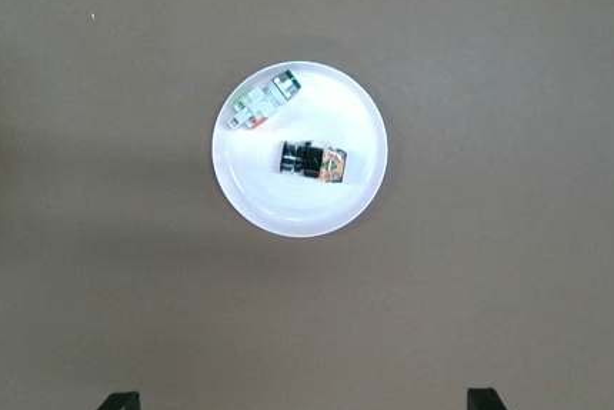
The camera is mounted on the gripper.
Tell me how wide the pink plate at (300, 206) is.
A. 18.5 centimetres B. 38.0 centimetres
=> A.
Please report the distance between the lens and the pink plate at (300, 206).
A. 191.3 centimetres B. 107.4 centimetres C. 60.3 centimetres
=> C.
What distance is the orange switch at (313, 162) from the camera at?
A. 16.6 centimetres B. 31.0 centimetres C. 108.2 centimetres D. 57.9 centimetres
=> D.
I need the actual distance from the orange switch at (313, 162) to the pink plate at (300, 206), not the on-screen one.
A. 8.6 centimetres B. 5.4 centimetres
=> B.
